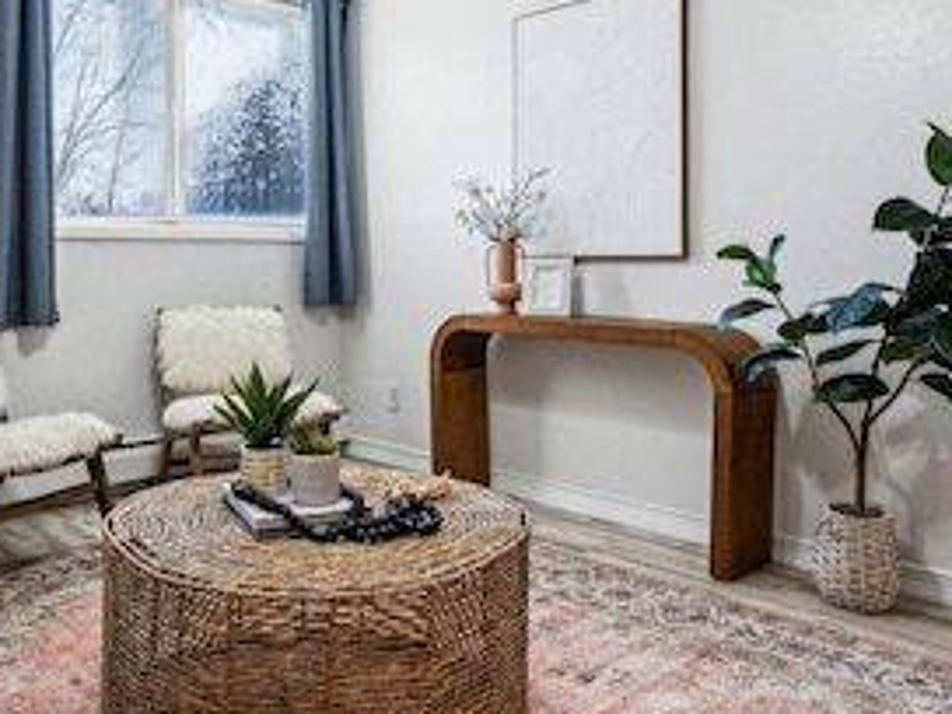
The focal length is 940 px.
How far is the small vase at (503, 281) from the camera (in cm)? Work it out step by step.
Opposite edges: (505, 238), (505, 313)
Physical size ≈ 29.2 cm
Size in the image = 313 - 238 = 75 px
Distance from the camera = focal length · physical size / size in the image = 940 · 29.2 / 75 = 366.0 cm
